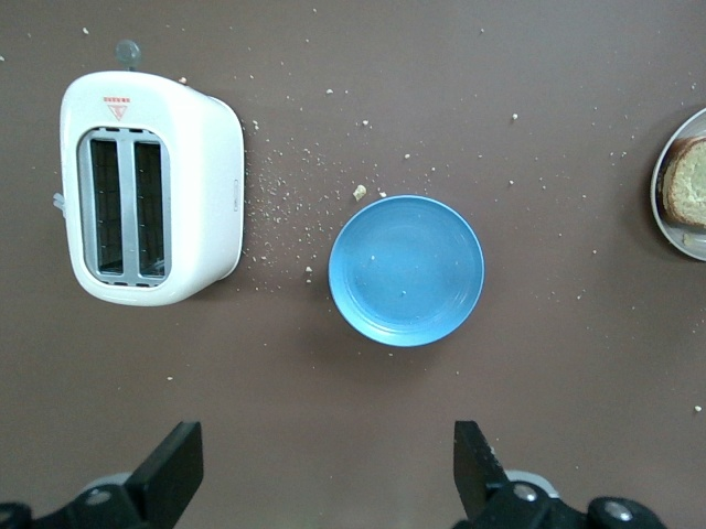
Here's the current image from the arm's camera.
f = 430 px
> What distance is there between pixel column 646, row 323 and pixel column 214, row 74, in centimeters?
65.1 cm
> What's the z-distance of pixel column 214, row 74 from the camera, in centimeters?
52.2 cm
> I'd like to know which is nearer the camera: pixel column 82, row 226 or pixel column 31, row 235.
pixel column 82, row 226
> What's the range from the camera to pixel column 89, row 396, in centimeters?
61.9 cm
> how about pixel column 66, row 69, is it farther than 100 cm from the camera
nope
